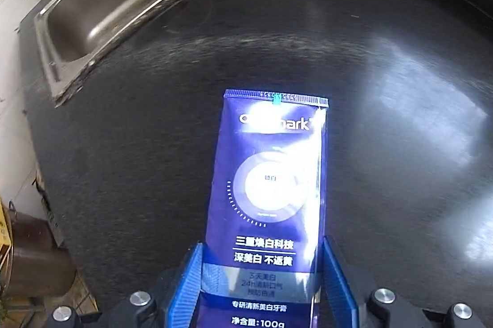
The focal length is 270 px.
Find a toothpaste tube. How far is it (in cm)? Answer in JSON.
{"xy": [257, 321], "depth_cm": 10.4}
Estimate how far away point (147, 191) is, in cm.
20.4
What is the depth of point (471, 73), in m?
0.187
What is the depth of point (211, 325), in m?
0.105
